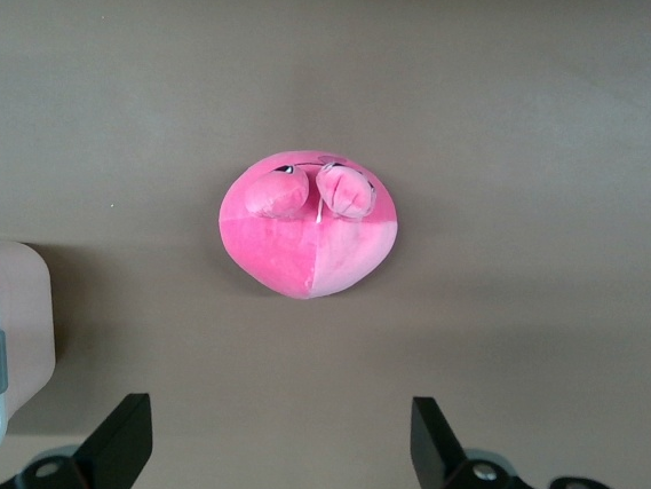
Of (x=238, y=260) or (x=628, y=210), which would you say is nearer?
(x=238, y=260)

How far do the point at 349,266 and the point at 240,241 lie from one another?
0.111 metres

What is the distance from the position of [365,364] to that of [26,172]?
0.485 metres

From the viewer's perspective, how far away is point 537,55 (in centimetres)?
52.3

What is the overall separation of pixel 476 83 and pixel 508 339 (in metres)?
0.320

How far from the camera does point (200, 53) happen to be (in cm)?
51.6

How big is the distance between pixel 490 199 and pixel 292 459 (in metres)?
0.423

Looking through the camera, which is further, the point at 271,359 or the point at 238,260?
the point at 271,359

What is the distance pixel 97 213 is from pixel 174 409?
27.1 cm

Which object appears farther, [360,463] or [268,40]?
[360,463]

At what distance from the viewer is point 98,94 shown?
52.0cm

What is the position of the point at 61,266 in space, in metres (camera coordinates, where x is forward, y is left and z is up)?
(0.547, 0.334, -0.027)

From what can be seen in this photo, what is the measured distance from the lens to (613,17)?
519 millimetres

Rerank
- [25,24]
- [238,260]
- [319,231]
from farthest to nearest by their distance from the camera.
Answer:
1. [25,24]
2. [238,260]
3. [319,231]

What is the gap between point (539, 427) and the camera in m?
0.584

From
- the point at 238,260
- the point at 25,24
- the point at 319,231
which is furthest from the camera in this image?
the point at 25,24

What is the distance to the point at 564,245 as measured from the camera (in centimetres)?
55.3

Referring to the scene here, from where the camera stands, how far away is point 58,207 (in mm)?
537

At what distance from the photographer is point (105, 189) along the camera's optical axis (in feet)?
1.757

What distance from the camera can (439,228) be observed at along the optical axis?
548 mm

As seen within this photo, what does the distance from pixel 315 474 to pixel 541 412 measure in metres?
0.310

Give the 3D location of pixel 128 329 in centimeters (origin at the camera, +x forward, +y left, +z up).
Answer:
(55.9, 25.3, -10.9)

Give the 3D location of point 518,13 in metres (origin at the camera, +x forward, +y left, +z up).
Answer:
(0.516, -0.224, 0.269)
